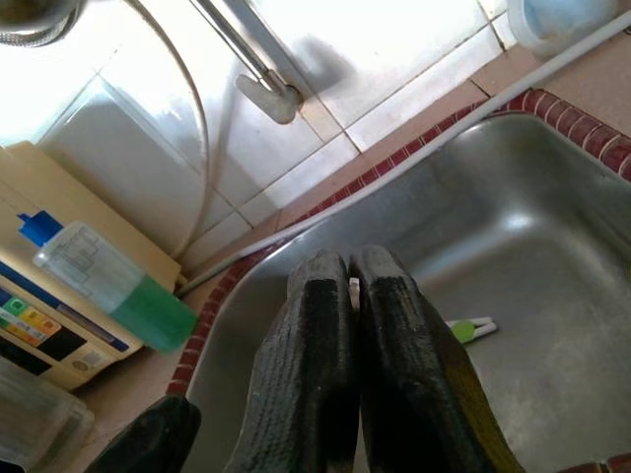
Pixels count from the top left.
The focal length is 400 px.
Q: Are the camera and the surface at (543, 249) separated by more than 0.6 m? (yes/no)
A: no
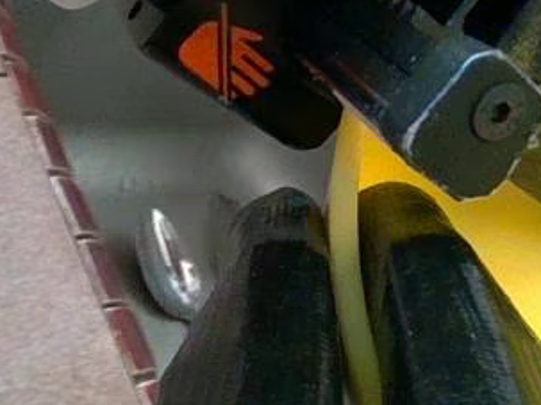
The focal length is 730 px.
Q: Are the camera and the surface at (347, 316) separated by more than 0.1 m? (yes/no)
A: no
